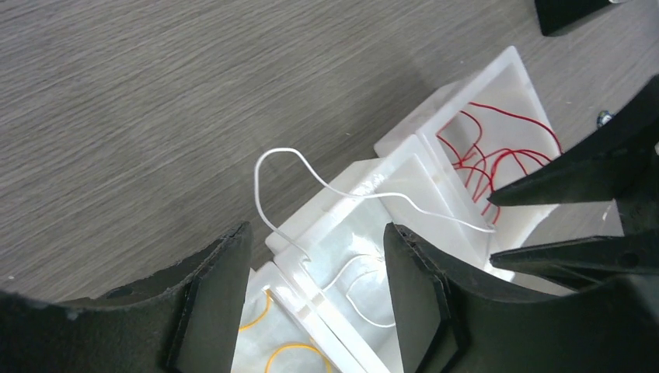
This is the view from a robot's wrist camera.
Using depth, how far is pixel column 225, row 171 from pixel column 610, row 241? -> The 3D distance between pixel column 225, row 171 and pixel column 610, row 241 comes to 23 cm.
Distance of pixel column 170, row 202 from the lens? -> Pixel column 170, row 202 lies at roughly 23 cm from the camera.
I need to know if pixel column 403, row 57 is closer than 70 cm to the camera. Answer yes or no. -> yes
